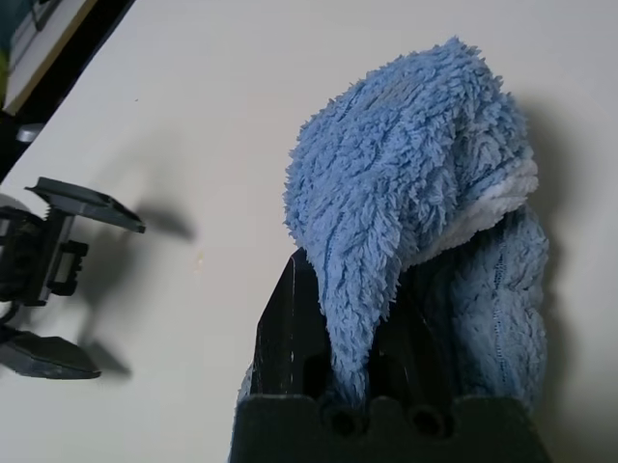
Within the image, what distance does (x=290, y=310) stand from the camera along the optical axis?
0.284 ft

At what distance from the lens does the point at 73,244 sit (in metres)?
0.238

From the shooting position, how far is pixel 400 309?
0.284ft

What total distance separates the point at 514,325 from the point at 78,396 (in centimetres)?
23.5

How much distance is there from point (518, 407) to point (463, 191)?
0.161 ft

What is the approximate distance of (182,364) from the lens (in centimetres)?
17.5

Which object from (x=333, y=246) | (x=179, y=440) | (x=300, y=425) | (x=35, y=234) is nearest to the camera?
(x=300, y=425)

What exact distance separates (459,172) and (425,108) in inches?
0.69

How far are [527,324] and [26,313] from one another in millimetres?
359

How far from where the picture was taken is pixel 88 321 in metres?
0.246

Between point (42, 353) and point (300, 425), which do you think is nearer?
point (300, 425)

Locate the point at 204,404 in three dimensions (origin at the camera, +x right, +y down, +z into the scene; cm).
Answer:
(-4.2, 7.4, 16.0)

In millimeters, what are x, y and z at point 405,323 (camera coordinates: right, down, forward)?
(22, 20, 83)

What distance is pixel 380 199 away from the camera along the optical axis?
8.2 centimetres

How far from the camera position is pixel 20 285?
0.719 feet

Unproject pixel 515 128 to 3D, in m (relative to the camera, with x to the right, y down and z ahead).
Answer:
(0.052, -0.025, 0.092)

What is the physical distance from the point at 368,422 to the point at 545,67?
0.420 feet

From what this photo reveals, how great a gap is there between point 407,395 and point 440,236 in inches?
1.49

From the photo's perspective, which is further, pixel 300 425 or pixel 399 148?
pixel 399 148

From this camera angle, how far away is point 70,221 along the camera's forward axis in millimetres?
230

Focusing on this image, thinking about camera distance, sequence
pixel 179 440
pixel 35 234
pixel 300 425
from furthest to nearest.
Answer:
pixel 35 234
pixel 179 440
pixel 300 425

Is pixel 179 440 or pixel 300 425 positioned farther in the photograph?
pixel 179 440

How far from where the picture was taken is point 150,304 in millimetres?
210
